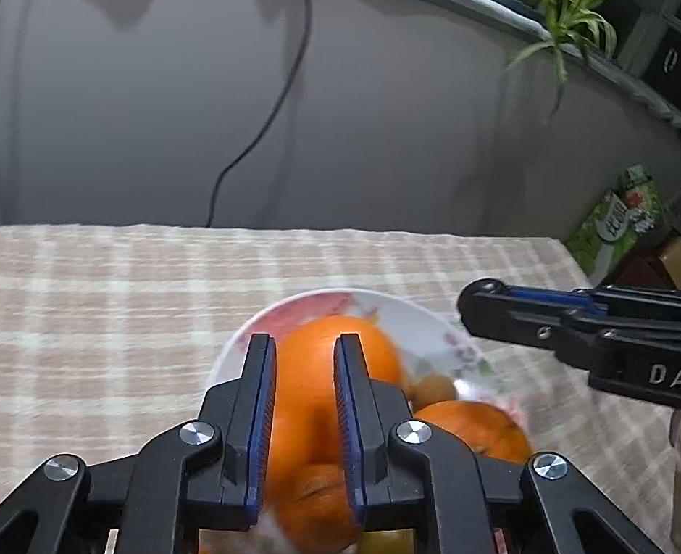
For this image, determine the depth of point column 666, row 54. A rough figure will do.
1.44 m
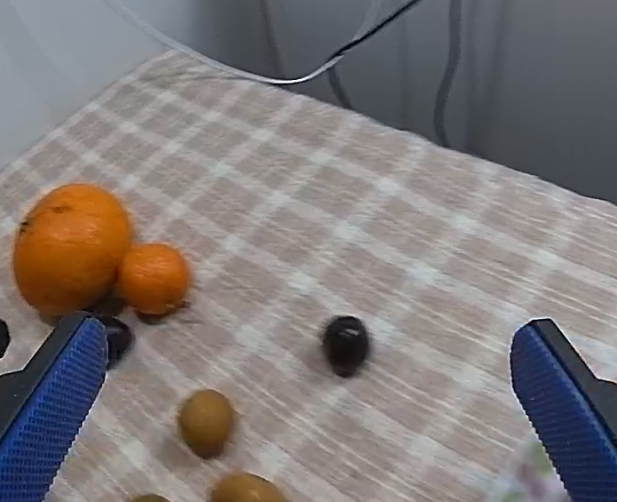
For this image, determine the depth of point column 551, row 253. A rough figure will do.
0.26 m
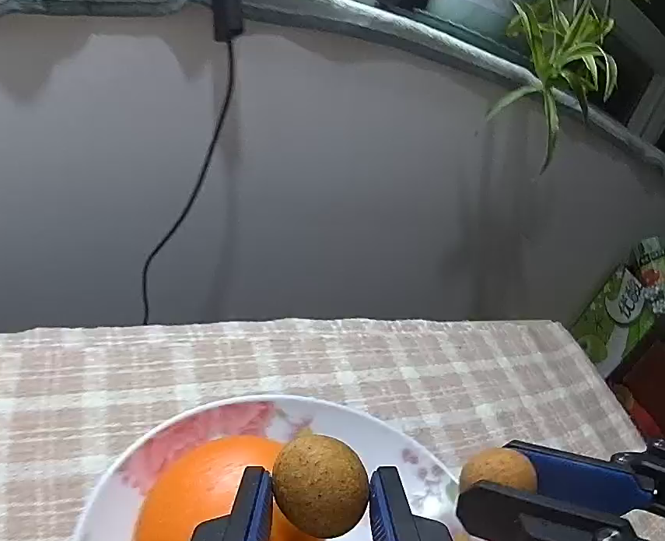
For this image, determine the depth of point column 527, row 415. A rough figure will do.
0.31 m
